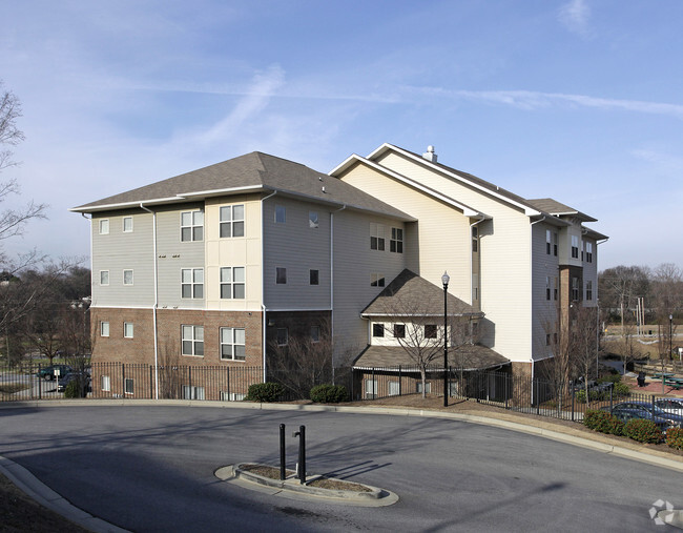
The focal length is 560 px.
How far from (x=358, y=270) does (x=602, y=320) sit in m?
31.1

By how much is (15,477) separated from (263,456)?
4.71 m

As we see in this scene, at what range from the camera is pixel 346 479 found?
10.7 metres

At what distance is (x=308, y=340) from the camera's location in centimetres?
2677

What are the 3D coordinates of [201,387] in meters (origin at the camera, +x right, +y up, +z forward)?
(-6.97, -6.00, 27.92)

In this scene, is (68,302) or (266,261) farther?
(68,302)

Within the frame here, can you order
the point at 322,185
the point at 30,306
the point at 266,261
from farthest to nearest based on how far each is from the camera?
the point at 322,185 > the point at 266,261 > the point at 30,306

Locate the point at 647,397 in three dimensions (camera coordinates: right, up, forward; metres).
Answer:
(17.66, -7.57, 32.41)

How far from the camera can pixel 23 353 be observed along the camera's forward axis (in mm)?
55938

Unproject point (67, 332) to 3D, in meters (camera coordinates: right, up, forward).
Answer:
(-22.29, -5.39, 45.78)

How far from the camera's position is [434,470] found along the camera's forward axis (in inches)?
463

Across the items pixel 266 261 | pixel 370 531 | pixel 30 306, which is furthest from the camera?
pixel 266 261

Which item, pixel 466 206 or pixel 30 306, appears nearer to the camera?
pixel 30 306

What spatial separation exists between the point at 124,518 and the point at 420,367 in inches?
666

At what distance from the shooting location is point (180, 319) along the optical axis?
28.7m

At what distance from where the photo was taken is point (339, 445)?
13.7 metres

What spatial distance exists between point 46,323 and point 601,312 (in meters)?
54.0

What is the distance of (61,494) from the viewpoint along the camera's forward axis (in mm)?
9492

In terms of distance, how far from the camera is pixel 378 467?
38.6 feet

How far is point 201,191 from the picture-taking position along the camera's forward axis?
2595 centimetres

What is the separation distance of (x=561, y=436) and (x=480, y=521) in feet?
24.7

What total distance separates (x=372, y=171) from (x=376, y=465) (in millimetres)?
25743

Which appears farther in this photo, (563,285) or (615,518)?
(563,285)
